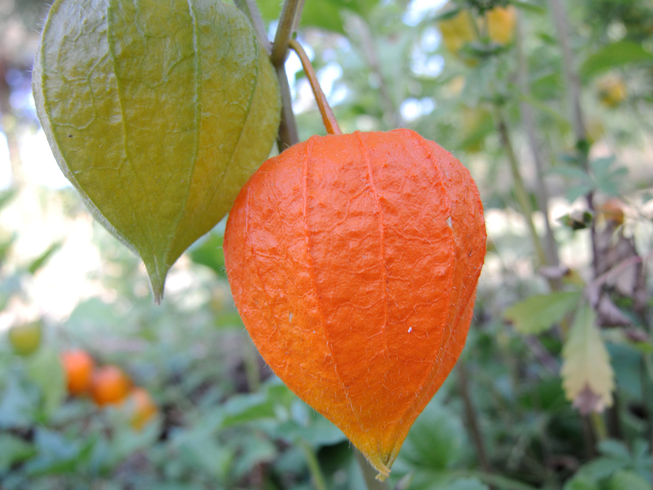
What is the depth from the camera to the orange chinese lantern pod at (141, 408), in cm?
64.0
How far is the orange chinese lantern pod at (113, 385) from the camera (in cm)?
65.0
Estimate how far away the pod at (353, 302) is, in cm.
10.0
